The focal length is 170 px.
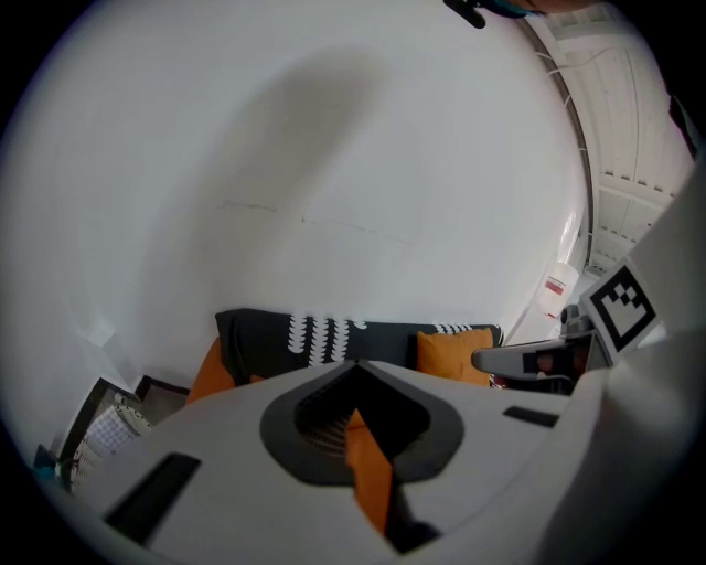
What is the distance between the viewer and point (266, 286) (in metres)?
0.401

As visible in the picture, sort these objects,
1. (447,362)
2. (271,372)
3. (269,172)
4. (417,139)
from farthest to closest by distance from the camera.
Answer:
(447,362) > (271,372) > (417,139) > (269,172)

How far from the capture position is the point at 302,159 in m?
0.301

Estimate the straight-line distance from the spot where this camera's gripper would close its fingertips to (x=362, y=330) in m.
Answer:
0.404

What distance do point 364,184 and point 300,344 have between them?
441 mm

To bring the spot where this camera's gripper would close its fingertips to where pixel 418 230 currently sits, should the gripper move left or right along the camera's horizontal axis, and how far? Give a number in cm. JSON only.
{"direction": "right", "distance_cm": 18.0}

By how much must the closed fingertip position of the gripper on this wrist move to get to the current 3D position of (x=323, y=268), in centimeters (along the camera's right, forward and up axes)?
(-8.3, 31.4, 8.8)

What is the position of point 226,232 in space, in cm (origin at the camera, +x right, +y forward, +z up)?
(-28.9, 31.9, 11.5)

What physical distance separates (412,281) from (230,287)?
530mm

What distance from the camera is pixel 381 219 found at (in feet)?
1.330

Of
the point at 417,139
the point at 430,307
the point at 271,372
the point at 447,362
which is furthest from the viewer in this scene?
the point at 430,307

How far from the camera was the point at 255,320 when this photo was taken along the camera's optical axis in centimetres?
39.2

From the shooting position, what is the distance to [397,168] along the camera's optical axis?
35.7 centimetres

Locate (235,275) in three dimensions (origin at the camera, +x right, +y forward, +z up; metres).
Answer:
(-0.293, 0.365, 0.017)

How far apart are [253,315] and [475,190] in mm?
777

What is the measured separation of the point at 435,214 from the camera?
0.438m

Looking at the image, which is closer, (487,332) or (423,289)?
(423,289)

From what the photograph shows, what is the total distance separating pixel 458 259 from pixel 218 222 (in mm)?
723

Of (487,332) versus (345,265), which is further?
(487,332)

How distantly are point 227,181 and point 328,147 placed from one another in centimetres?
23.0

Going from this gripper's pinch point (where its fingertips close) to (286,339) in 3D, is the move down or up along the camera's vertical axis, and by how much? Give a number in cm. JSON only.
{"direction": "down", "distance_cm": 9.9}

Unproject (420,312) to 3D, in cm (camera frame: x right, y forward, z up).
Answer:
(25.6, 59.8, -11.6)

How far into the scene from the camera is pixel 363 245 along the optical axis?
0.425m

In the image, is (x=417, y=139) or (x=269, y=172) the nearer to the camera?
(x=269, y=172)

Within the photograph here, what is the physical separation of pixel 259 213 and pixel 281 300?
0.749ft

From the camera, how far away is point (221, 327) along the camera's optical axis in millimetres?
357

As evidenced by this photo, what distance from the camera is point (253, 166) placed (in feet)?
0.913
